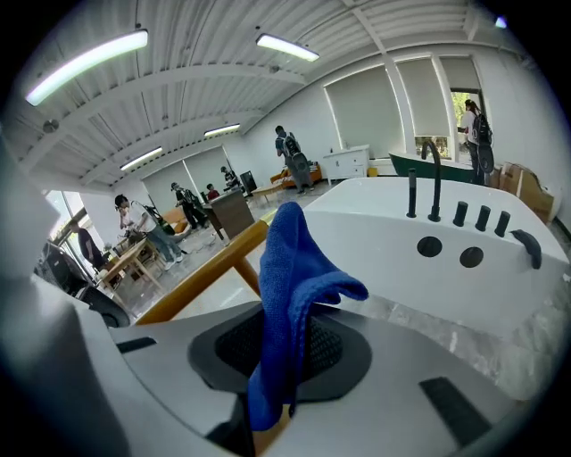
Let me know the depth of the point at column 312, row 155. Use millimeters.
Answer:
3512
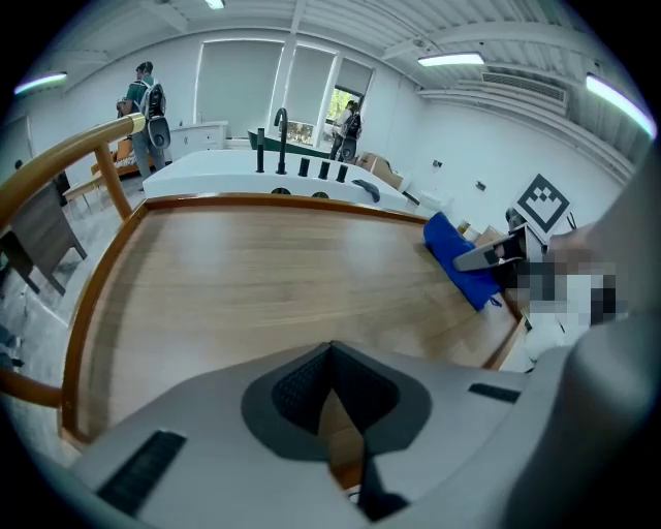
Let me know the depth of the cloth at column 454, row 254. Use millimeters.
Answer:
211
